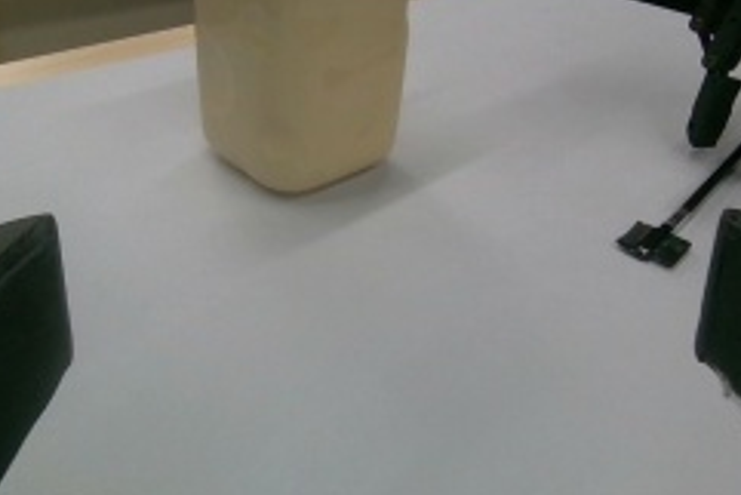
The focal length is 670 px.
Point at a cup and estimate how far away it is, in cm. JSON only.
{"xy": [302, 56], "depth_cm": 27.4}
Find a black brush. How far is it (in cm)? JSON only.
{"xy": [690, 201], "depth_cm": 32.3}
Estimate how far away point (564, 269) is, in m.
0.278
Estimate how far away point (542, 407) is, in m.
0.216
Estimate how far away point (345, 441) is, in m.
0.202
